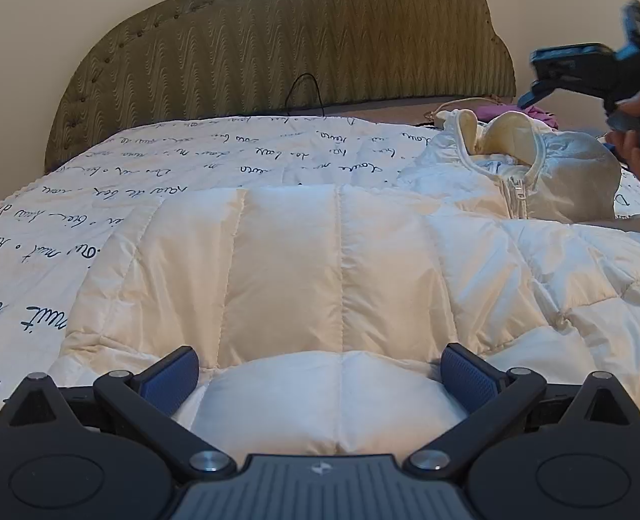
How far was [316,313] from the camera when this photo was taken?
0.149 m

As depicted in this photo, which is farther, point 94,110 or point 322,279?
point 94,110

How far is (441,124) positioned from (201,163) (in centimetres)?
62.1

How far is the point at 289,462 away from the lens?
6.1 centimetres

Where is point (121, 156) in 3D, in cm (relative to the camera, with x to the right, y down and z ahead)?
(-27.7, -14.5, 45.8)

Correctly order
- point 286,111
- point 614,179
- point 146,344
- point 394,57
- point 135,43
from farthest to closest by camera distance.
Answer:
point 394,57 > point 286,111 > point 135,43 > point 614,179 > point 146,344

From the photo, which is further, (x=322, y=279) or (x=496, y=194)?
(x=496, y=194)

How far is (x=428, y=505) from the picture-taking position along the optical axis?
0.049 m

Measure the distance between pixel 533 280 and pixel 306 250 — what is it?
106 millimetres

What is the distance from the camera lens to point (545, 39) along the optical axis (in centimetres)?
148.9

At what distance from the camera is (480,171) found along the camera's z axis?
30.2 centimetres

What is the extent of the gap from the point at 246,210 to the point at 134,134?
487 millimetres

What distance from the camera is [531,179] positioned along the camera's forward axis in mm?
269

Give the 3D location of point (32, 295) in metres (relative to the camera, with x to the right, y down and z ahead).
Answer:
(-0.187, 0.023, 0.191)

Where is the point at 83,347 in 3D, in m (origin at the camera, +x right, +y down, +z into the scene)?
(-0.096, 0.035, 0.127)

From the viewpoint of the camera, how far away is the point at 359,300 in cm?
15.2

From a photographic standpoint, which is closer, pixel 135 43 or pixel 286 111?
pixel 135 43

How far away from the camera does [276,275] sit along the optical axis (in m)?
0.161

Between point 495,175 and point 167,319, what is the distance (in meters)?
0.270

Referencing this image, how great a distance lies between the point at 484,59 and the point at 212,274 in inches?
69.91

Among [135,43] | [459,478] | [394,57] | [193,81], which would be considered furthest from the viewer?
[394,57]

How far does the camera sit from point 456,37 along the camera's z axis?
1.262 metres

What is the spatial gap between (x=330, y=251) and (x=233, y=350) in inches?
2.38
